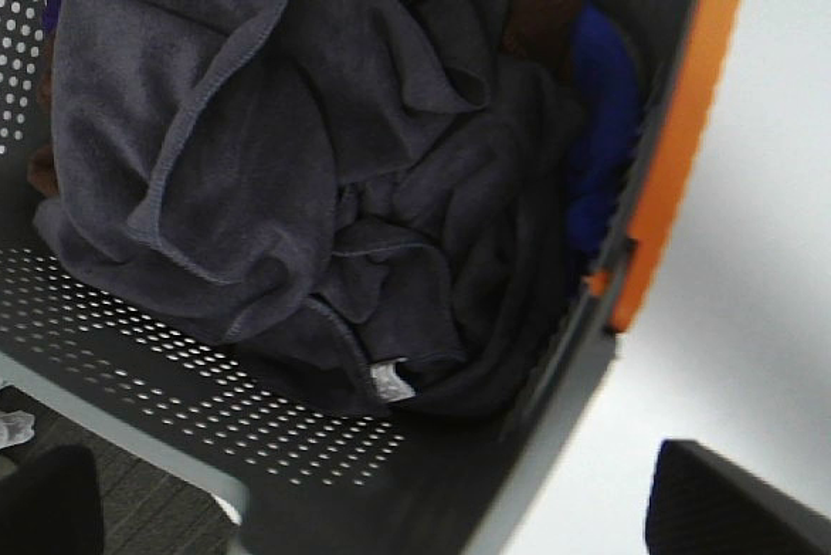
The dark towel at [312, 180] and the grey perforated basket at [375, 521]: which one is closer to the gripper's fingertips?
(A) the grey perforated basket
(B) the dark towel
-> (A) the grey perforated basket
With the small white tag at [392, 386] as the reference, is the grey perforated basket at [375, 521] down or up on screen?
(A) down
(B) up
-> (A) down
Is rightward gripper motion going to take it toward the small white tag at [392, 386]?
(A) Yes
(B) No
-> (A) Yes
Assess: does a 360 mm forward motion of the gripper take the fingertips past the small white tag at [392, 386]?
(A) No
(B) Yes
-> (B) Yes
